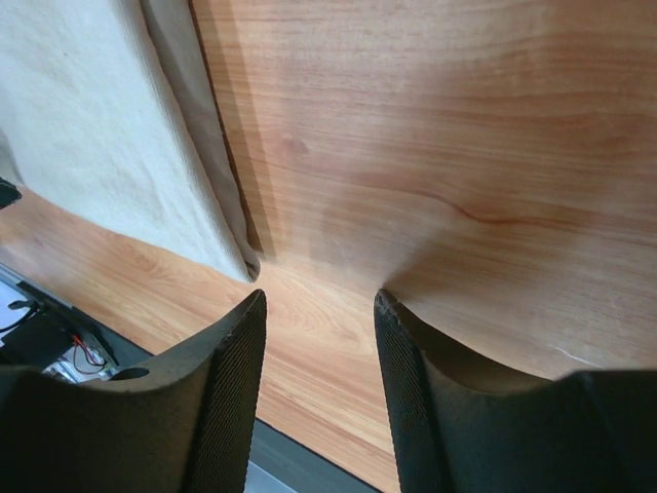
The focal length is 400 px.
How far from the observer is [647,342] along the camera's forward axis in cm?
10.2

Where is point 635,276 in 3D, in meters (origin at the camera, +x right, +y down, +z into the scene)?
(0.074, 0.008, 0.093)

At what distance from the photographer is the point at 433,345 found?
0.301 feet

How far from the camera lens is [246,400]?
109mm

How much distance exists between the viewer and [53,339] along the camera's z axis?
0.496 meters

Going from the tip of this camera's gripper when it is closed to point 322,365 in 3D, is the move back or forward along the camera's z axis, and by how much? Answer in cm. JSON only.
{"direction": "forward", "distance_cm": 6.0}

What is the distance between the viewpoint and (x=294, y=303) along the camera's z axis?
187 mm

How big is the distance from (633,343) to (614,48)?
76 mm

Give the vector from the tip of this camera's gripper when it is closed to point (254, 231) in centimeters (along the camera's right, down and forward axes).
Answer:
(-2.9, -2.6, 2.0)

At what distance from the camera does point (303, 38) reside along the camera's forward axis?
0.339ft

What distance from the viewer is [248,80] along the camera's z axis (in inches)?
4.79

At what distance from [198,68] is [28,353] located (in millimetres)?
509

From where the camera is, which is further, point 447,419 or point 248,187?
point 248,187

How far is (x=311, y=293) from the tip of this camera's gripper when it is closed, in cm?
2.6

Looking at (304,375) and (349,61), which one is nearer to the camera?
(349,61)

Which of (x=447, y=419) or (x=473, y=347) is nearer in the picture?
(x=447, y=419)

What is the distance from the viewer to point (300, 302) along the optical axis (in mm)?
183

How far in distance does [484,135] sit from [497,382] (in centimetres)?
5.7

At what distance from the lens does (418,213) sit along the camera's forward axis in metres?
0.117

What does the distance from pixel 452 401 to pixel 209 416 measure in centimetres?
4.4

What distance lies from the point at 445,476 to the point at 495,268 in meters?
0.061

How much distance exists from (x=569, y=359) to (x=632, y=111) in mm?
76

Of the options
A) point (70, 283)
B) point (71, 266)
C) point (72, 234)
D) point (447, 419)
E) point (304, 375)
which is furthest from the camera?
point (70, 283)

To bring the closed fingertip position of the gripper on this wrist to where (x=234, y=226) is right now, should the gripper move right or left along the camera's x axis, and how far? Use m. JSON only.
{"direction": "left", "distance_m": 0.035}

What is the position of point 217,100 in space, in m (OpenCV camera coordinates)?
(-0.036, -0.049, 0.135)

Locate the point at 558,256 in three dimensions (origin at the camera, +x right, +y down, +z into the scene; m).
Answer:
(0.060, 0.003, 0.101)

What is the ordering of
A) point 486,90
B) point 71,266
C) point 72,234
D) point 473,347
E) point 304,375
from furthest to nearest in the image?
point 71,266 → point 72,234 → point 304,375 → point 473,347 → point 486,90
